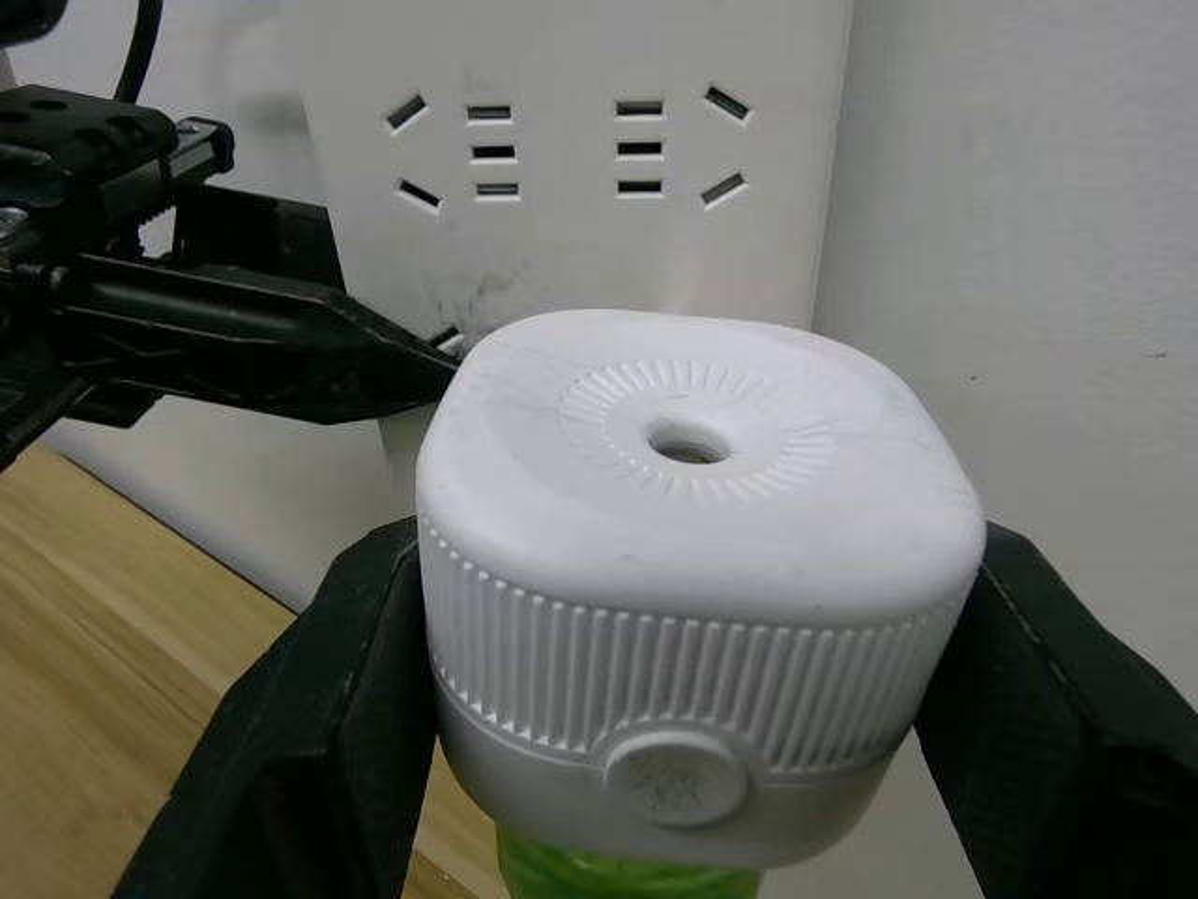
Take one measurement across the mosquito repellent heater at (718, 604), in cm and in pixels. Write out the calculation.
Physical span ≈ 5.1 cm
Endpoints: (425, 604), (964, 604)
Apparent span = 964 - 425 = 539 px
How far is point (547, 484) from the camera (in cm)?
6.7
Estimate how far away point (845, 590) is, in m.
0.06
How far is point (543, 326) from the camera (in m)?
0.10
